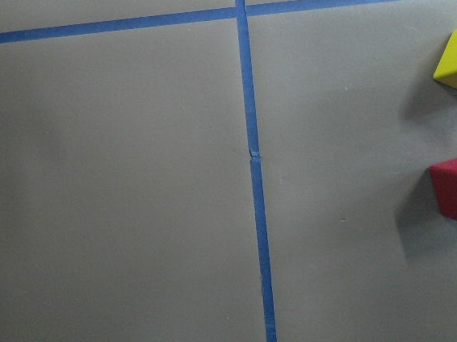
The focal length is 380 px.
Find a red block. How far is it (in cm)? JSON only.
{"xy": [448, 174], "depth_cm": 31.9}
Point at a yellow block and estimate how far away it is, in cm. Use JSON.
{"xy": [450, 73], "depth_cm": 31.8}
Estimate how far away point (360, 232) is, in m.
0.354
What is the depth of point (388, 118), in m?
0.348
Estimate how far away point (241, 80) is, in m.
0.350
